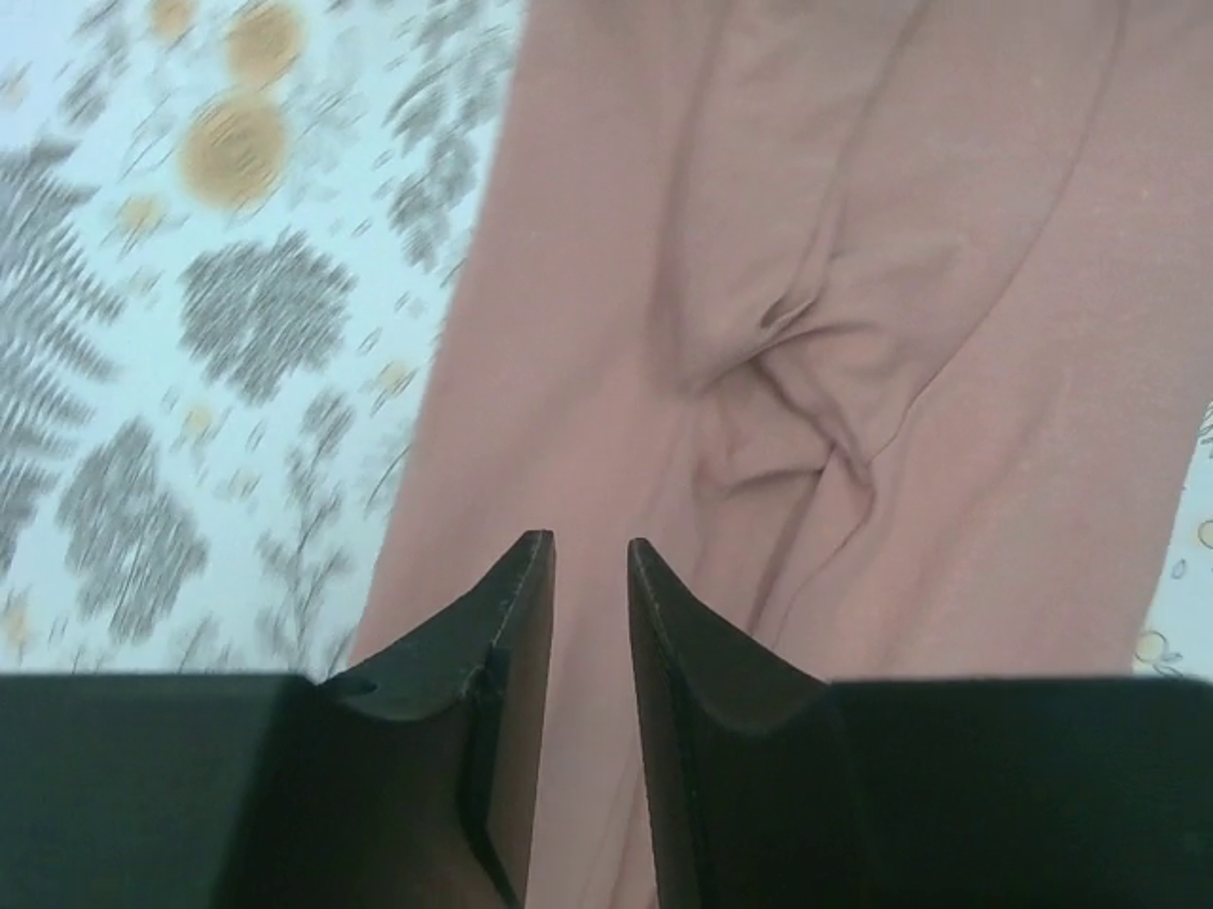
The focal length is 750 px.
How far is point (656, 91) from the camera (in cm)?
24.6
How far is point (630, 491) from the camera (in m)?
0.24
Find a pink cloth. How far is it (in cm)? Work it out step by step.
Position in the image: (831, 311)
Edge pixels: (412, 454), (1187, 454)
Apparent size = 1187 - 412 = 775 px
True size ~ 24.3 cm
Distance = focal length * true size / apparent size = 750 * 24.3 / 775 = 23.5 cm
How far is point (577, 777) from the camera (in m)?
0.24
